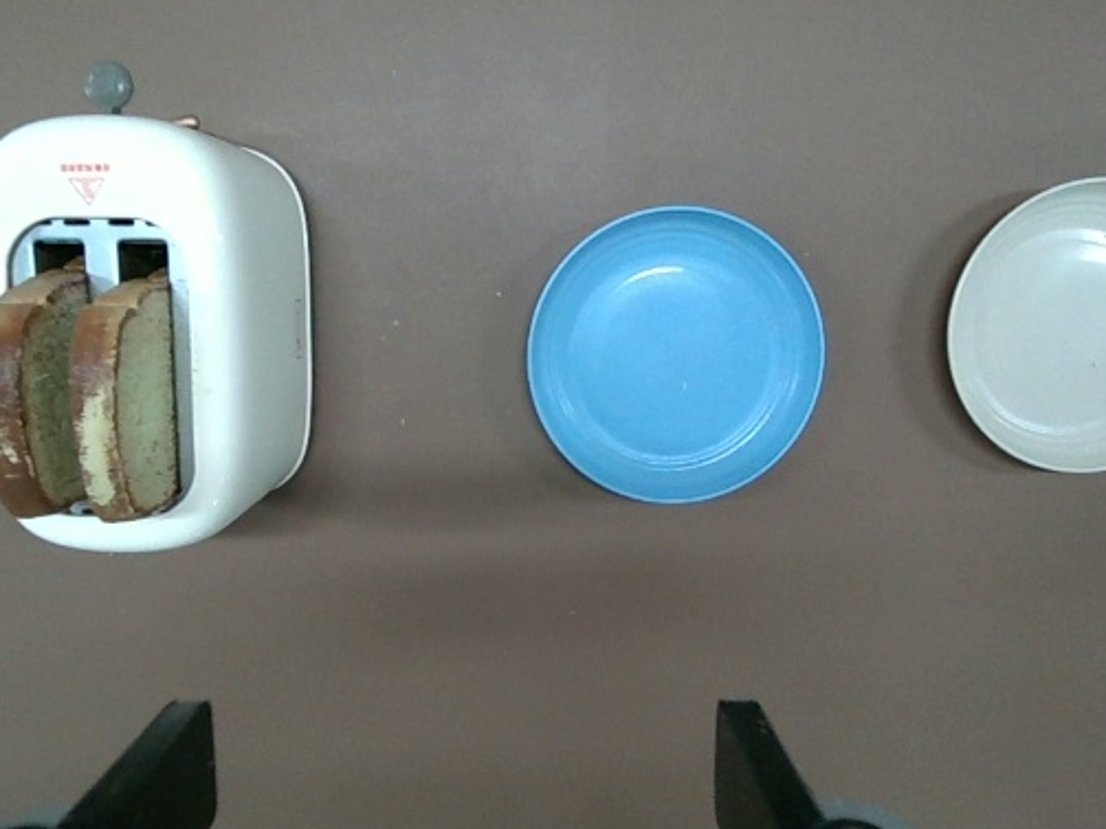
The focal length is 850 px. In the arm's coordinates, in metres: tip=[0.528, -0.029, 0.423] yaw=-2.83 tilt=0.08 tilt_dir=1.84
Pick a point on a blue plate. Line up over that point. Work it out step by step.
Blue plate: pixel (678, 348)
Going straight down, the gripper lands at: (509, 379)
Error right in the picture ≈ 0.116 m
Error up in the picture ≈ 0.019 m
Picture right, in the arm's axes = (cos(yaw), sin(yaw)) = (cos(-2.83), sin(-2.83)) = (-0.952, -0.307)
Picture up, in the arm's axes = (-sin(yaw), cos(yaw)) = (0.307, -0.952)
Move = error right × picture right + error up × picture up = 0.116 × (-0.952, -0.307) + 0.019 × (0.307, -0.952) = (-0.105, -0.054) m
Target = tip + move = (0.528, -0.029) + (-0.105, -0.054) = (0.423, -0.083) m
Distance to move = √((-0.105)² + (-0.054)²) = 0.118 m
Already lined up (within 0.02 m)? 0.118 ≥ 0.02, so no
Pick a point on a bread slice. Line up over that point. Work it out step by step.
Bread slice: pixel (122, 359)
Going straight down, the gripper lands at: (509, 379)
Error right in the picture ≈ -0.162 m
Error up in the picture ≈ 0.046 m
Picture right, in the arm's axes = (cos(yaw), sin(yaw)) = (cos(-2.83), sin(-2.83)) = (-0.952, -0.307)
Picture up, in the arm's axes = (-sin(yaw), cos(yaw)) = (0.307, -0.952)
Move = error right × picture right + error up × picture up = -0.162 × (-0.952, -0.307) + 0.046 × (0.307, -0.952) = (0.168, 0.006) m
Target = tip + move = (0.528, -0.029) + (0.168, 0.006) = (0.696, -0.023) m
Distance to move = √(0.168² + 0.006²) = 0.168 m
Already lined up (within 0.02 m)? 0.168 ≥ 0.02, so no
